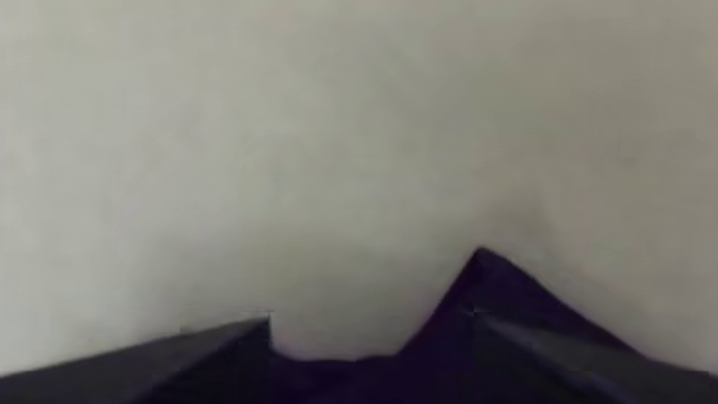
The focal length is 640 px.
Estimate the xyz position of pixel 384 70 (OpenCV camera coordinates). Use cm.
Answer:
(0.9, -4.7, 22.4)

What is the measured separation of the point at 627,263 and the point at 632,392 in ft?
0.539

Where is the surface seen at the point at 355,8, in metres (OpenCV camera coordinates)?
(-0.002, -0.072, 0.229)

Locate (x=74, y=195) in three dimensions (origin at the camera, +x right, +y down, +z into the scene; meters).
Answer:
(-0.104, -0.002, 0.216)

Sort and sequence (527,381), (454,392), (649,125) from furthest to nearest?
1. (649,125)
2. (454,392)
3. (527,381)

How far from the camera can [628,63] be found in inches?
8.85

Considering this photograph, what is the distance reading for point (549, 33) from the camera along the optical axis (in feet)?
0.744

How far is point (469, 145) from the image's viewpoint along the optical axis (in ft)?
0.718

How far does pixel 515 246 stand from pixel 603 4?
0.342ft

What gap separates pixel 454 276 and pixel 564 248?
1.58 inches

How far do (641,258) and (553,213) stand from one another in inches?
1.46

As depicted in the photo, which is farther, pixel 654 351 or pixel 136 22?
pixel 136 22

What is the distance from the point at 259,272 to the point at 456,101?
0.299ft

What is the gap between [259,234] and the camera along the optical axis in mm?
214

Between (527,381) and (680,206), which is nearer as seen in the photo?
(527,381)

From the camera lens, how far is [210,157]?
21.9 cm

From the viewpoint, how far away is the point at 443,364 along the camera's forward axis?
0.663ft

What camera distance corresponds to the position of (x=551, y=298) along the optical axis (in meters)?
0.208

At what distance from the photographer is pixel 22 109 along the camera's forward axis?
223 mm

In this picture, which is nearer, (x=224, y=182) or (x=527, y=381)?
(x=527, y=381)

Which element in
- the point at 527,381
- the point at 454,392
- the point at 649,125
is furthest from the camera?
the point at 649,125

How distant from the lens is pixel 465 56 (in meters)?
0.225

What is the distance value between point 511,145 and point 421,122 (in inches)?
1.30
